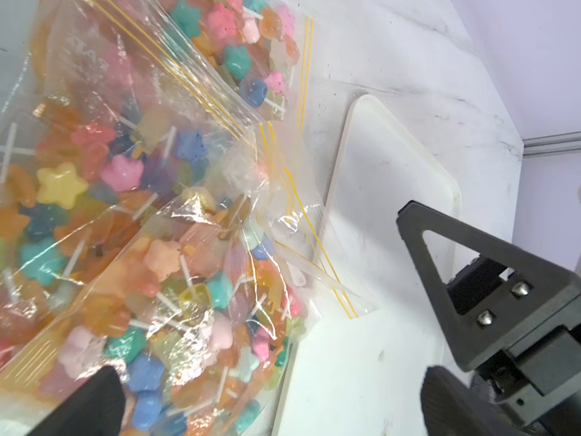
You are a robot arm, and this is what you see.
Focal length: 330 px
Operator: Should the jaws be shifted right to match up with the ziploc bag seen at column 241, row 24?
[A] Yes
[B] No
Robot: B
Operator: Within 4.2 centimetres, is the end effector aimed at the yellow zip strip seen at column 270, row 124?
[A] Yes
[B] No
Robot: A
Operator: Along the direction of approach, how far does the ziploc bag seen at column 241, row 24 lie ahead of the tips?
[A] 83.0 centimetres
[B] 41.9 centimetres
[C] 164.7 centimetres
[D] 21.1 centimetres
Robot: D
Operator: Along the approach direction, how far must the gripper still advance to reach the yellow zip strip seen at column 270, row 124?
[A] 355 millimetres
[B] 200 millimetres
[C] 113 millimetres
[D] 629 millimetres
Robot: B
